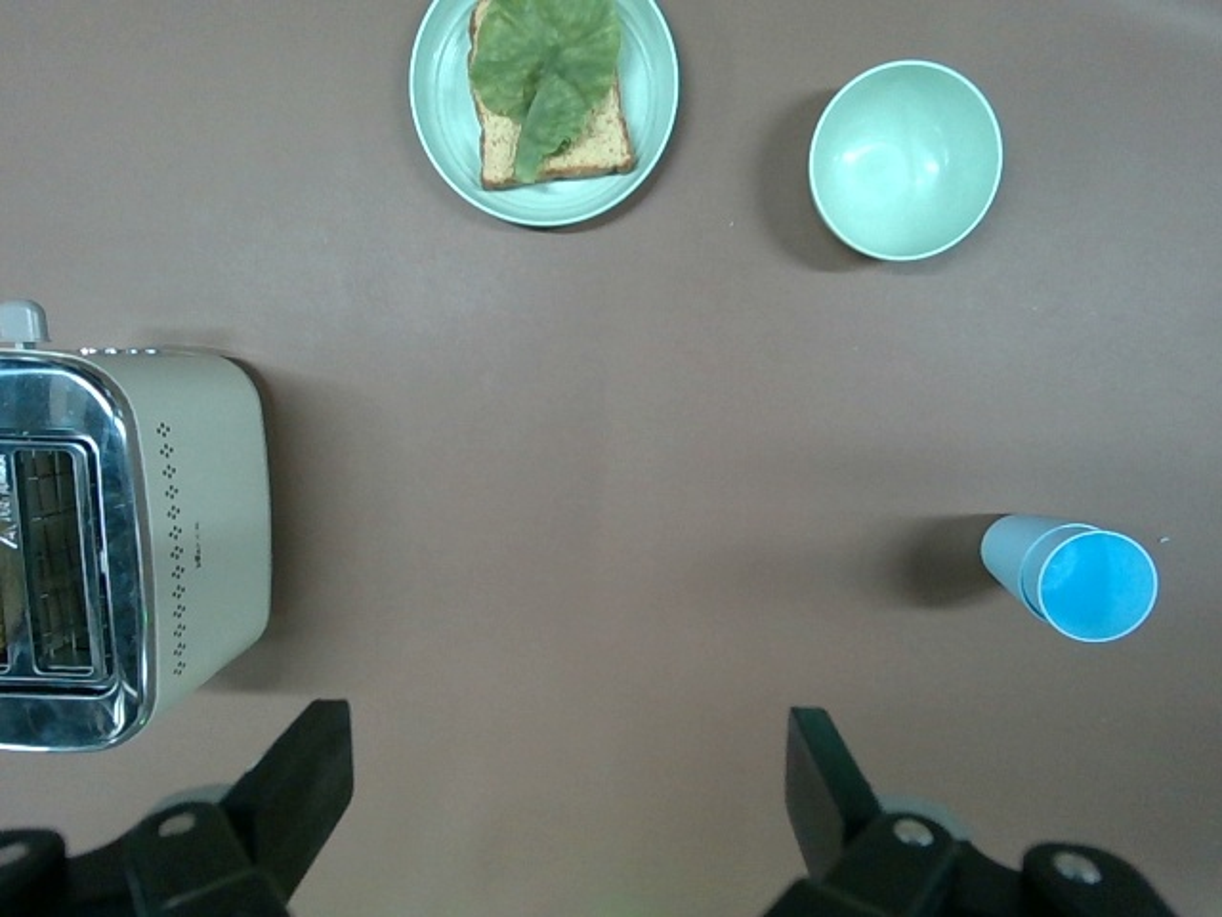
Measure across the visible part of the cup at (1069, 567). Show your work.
True size ≈ 7.3 cm
Edges: (1053, 625), (1082, 524)
Size in the image = √((1082 - 1053)² + (625 - 524)²) = 105 px
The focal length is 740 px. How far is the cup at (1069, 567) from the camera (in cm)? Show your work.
Distance = focal length × true size / size in the image = 740 × 7.3 / 105 = 51.4 cm
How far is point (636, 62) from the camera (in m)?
0.551
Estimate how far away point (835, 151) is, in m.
0.548
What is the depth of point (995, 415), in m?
0.595
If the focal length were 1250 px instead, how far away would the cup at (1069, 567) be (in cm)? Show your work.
Distance = focal length × true size / size in the image = 1250 × 7.3 / 105 = 86.9 cm
